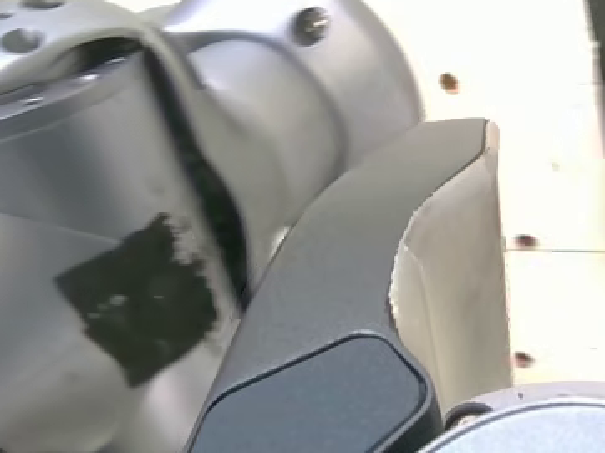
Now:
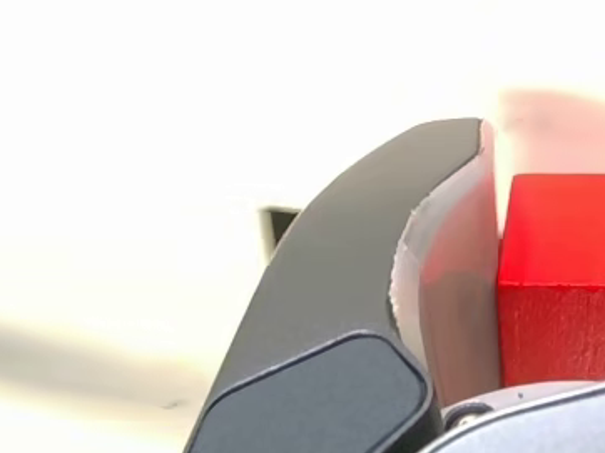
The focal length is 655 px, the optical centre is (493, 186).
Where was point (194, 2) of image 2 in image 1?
out of view
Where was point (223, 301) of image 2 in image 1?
out of view
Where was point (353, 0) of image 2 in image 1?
out of view
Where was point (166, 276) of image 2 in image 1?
out of view
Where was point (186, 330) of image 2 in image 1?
out of view
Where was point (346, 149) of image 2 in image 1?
out of view
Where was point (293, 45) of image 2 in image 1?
out of view
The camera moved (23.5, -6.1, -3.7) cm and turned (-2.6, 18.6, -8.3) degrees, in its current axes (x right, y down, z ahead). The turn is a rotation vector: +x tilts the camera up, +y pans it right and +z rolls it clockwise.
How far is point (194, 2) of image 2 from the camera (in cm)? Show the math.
Match in image 1: out of view, so can't triangulate
Depth ≈ 17.8 cm
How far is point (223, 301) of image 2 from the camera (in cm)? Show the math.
Match in image 1: out of view, so can't triangulate
Depth ≈ 23.8 cm
